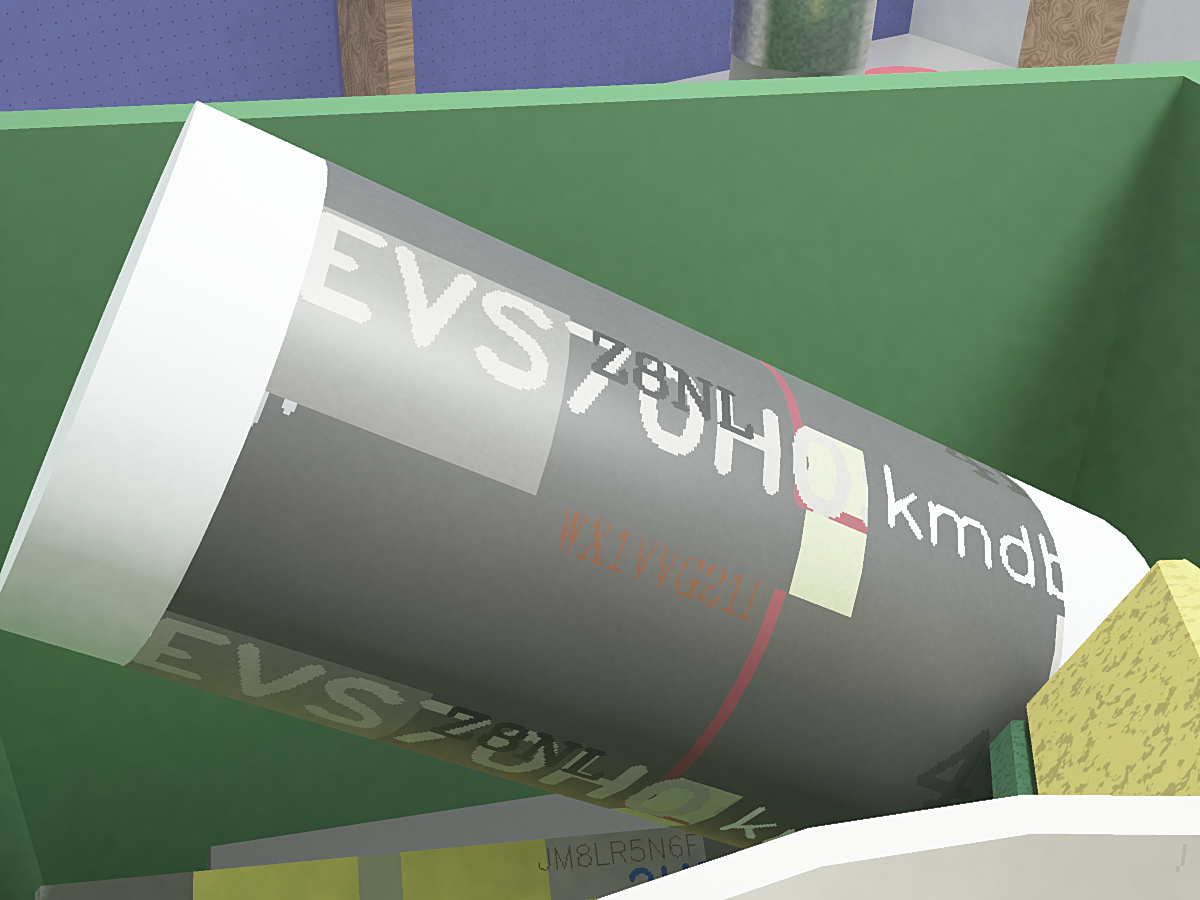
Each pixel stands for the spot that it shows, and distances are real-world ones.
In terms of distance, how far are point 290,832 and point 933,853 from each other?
246mm

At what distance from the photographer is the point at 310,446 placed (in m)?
0.131

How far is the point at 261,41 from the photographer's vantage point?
2968 millimetres

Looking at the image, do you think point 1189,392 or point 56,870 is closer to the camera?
point 1189,392

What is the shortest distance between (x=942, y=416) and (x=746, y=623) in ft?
0.512

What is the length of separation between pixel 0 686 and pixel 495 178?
146 millimetres

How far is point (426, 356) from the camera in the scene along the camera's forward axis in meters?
0.138

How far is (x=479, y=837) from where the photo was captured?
25.1cm

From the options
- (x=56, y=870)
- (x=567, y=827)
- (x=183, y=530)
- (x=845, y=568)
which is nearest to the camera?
(x=183, y=530)

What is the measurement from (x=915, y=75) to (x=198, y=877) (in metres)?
0.190

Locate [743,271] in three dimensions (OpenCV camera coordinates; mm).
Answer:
(28, -35, 262)

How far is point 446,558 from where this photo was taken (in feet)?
0.453

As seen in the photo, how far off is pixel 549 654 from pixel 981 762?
5.9 cm

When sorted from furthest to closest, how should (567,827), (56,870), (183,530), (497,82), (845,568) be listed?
(497,82)
(56,870)
(567,827)
(845,568)
(183,530)

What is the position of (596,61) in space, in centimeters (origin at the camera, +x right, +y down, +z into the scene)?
(-0.9, -102.6, 354.2)

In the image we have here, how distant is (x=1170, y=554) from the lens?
0.280m

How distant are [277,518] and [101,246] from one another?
0.120 meters

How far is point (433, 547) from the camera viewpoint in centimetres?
13.7

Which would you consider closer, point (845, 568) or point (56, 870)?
point (845, 568)

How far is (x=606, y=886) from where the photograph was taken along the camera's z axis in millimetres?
212

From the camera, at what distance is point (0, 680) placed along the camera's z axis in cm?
27.4

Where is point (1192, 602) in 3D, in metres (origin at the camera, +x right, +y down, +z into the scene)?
(0.062, 0.016, 0.141)

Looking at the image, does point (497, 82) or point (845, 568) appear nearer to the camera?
point (845, 568)
